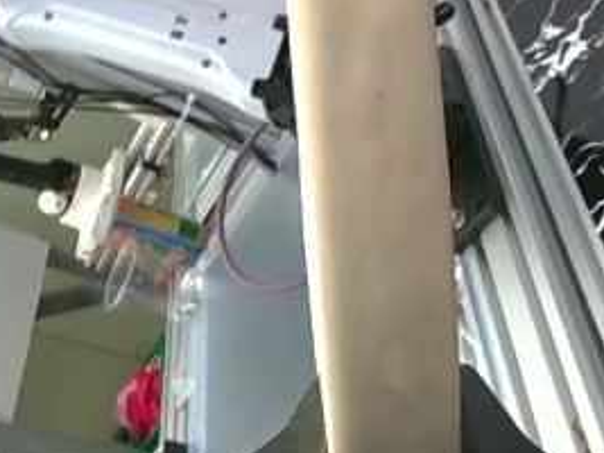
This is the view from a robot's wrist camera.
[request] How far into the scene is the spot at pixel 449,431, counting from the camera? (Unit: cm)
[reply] 9.2 cm or so.
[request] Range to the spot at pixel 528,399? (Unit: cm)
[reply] 48.7 cm from the camera.
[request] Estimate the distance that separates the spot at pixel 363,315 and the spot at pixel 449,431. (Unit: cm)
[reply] I'd say 1.6 cm.
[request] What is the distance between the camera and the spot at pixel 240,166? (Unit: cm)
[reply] About 110.3 cm.
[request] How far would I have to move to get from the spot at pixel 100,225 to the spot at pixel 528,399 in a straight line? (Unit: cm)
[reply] About 72.3 cm apart.
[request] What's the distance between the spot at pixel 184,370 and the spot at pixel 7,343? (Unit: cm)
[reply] About 180.8 cm, straight-line.
